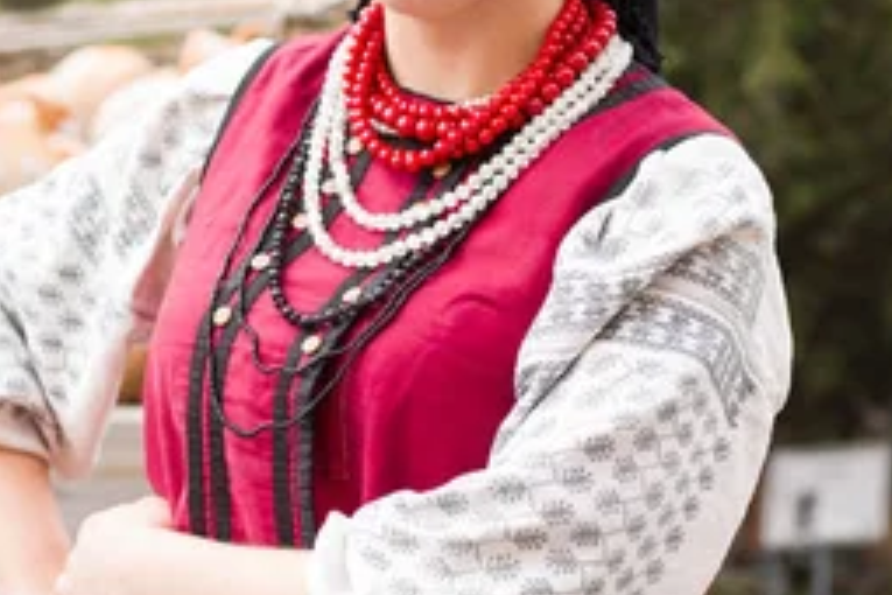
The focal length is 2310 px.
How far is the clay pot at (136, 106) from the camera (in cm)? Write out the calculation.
Edge pixels: (90, 127), (178, 74)
Actual span ~ 15.0 cm
Apparent span = sqrt((178 - 90)**2 + (127 - 74)**2) = 103 px
Depth = focal length * actual span / apparent span = 2310 * 15.0 / 103 = 336.4 cm
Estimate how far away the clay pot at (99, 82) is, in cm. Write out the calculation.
Edge pixels: (69, 117), (142, 52)
Actual span ~ 15.4 cm
Apparent span = sqrt((142 - 69)**2 + (117 - 52)**2) = 98 px
Depth = focal length * actual span / apparent span = 2310 * 15.4 / 98 = 363.0 cm
